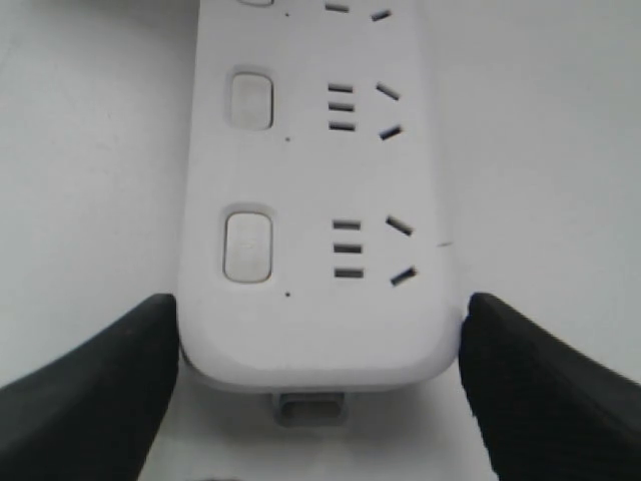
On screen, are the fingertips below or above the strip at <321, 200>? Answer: below
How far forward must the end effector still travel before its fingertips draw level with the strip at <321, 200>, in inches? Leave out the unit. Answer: 0.3
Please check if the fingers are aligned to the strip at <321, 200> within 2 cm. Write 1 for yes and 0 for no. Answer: 0
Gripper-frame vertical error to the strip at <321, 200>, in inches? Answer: up by 1.4
